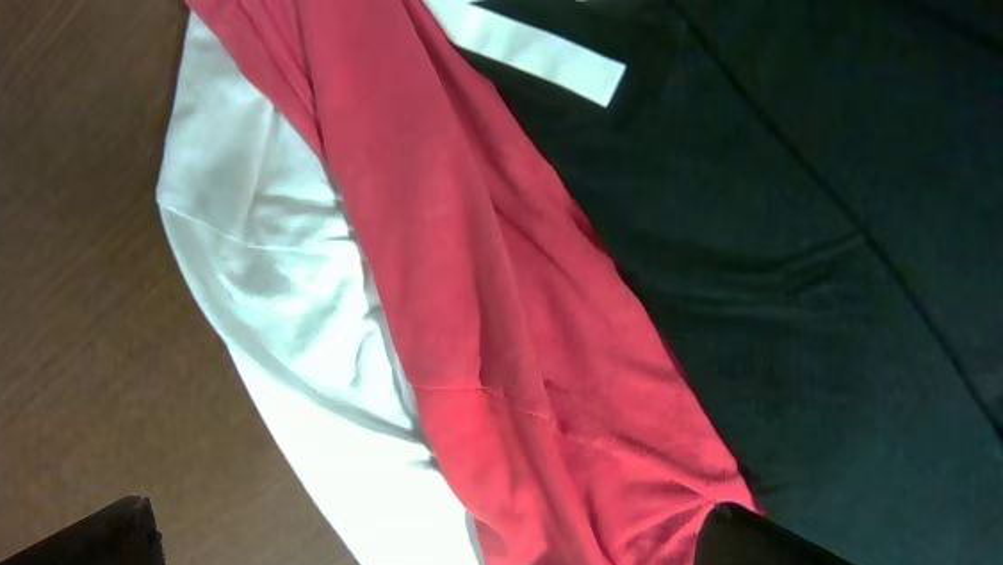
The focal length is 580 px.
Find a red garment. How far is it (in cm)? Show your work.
Location: (585, 460)
Endpoints: (395, 346), (595, 245)
Size in the image = √((595 − 395)² + (346 − 245)²) = 224 px
Real size ≈ 8.5 cm
Distance from the camera = focal length × real size / size in the image = 580 × 8.5 / 224 = 22.0 cm
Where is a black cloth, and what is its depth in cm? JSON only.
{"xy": [779, 170], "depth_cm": 19.8}
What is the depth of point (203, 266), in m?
0.234
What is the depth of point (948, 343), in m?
0.196
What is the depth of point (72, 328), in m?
0.259
